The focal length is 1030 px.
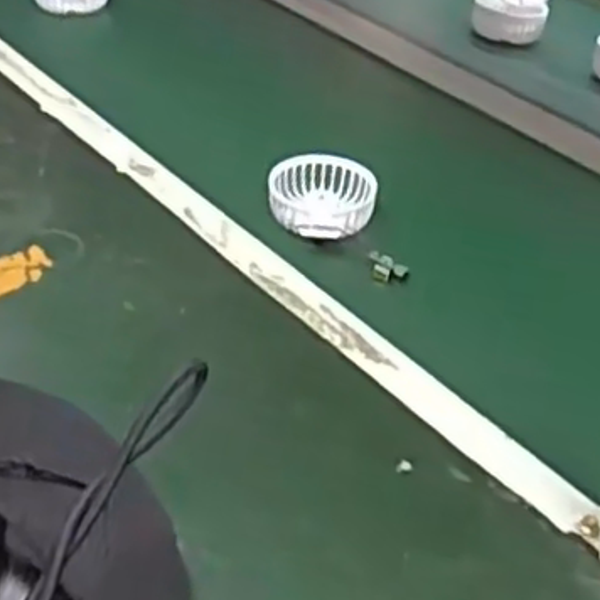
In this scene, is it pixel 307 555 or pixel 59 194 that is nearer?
pixel 307 555

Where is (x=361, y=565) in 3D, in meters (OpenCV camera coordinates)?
(0.033, 0.138, 0.556)

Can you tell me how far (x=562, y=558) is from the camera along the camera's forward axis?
0.562m

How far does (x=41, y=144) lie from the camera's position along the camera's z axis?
0.884 meters

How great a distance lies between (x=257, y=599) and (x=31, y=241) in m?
0.350

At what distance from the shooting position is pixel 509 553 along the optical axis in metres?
0.563

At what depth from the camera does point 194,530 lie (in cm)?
56.5

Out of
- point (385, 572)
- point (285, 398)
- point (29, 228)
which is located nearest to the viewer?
point (385, 572)

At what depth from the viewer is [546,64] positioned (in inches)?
46.40

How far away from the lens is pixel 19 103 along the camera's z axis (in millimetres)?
937

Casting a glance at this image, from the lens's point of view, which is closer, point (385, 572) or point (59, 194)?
point (385, 572)

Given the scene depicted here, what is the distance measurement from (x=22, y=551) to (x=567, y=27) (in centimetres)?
94.0

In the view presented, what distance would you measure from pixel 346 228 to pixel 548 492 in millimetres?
291

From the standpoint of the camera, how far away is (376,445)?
623mm

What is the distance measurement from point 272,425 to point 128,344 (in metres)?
0.114

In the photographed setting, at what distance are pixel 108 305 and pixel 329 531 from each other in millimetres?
236

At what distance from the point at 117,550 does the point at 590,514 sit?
266 mm

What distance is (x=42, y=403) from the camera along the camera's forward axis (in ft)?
1.890

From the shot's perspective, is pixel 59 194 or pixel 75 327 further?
pixel 59 194

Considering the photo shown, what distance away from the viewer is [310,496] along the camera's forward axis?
592mm

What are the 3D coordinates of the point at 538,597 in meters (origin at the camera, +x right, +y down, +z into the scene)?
(0.122, 0.151, 0.542)

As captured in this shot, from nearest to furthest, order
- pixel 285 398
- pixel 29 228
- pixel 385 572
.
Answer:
1. pixel 385 572
2. pixel 285 398
3. pixel 29 228

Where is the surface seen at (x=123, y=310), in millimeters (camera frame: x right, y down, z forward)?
(-120, 7, 706)
